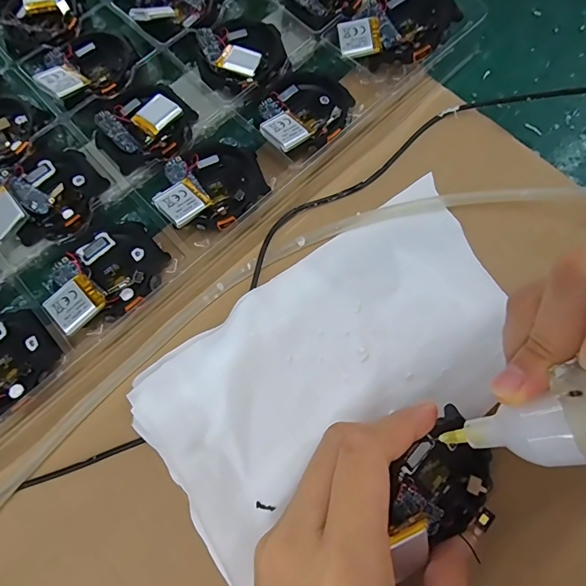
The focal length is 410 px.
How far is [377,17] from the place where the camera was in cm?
23.7

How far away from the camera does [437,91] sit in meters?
0.247

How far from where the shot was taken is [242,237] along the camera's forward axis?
21.9 cm

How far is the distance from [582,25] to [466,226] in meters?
0.173

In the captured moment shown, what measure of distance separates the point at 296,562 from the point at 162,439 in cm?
8.0

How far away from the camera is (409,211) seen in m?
0.220

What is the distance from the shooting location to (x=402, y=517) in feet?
0.511

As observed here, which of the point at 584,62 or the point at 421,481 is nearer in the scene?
the point at 421,481

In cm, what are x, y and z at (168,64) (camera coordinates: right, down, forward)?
(-7.6, -13.9, 24.6)

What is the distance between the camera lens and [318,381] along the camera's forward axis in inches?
7.76

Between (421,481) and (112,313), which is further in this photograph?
(112,313)

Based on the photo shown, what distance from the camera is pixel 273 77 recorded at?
23.8 centimetres

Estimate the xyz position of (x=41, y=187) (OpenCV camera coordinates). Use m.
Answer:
(-0.139, -0.058, 0.224)

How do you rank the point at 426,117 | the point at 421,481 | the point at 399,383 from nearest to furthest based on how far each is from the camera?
1. the point at 421,481
2. the point at 399,383
3. the point at 426,117

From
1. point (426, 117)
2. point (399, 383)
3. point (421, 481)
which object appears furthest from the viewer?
point (426, 117)

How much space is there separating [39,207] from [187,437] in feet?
0.491

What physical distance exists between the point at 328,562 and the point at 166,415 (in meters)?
0.095

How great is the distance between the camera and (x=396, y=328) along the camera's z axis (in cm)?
20.2

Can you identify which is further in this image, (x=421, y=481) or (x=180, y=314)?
(x=180, y=314)

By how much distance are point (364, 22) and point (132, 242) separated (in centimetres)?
18.2

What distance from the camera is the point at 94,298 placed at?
19.2 cm

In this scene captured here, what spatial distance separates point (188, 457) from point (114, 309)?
79mm

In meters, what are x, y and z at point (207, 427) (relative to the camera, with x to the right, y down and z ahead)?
(-0.039, 0.061, 0.186)
